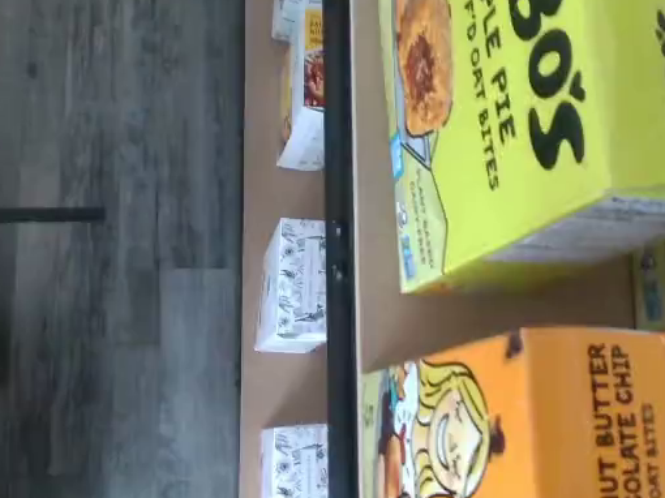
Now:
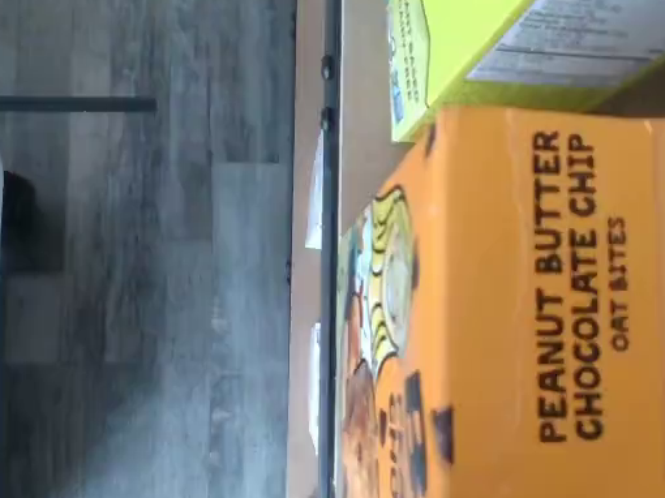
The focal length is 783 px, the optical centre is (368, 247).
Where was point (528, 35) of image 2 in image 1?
[540, 239]
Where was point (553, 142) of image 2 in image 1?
[601, 352]
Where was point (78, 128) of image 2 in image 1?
[26, 238]
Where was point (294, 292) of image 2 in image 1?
[244, 396]
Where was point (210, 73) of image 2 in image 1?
[158, 183]
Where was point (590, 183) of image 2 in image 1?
[627, 380]
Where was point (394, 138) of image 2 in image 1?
[404, 290]
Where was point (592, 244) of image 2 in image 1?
[632, 424]
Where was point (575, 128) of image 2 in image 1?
[615, 340]
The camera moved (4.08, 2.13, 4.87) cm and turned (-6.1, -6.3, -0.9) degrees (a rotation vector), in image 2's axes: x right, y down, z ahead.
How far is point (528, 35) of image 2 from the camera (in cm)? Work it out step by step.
Same point in image 1: (540, 239)
Lens distortion: small
Without the rotation = (540, 239) rotated by (6.1, 6.3, 0.9) degrees = (635, 157)
Shift in y = 157 - 35 = 122 px
Pixels from centre = 157 - 247 = -90 px
Depth = (focal length * move down - pixels from centre * move ahead) / shift = (783 * 2.13 - (-90) * 4.87) / 122 = (1667.79 - (-438.3)) / 122 = 2106.09 / 122 = 17.3 cm
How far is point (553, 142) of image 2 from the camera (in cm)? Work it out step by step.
Same point in image 1: (601, 352)
Lens distortion: small
Without the rotation = (601, 352) rotated by (6.1, 6.3, 0.9) degrees = (695, 275)
Shift in x = 695 - 553 = 142 px
Pixels from centre = 695 - 368 = 327 px
Depth = (focal length * move right - pixels from centre * move ahead) / shift = (783 * 4.08 - 327 * 4.87) / 142 = (3194.64 - 1592.49) / 142 = 1602.15 / 142 = 11.3 cm
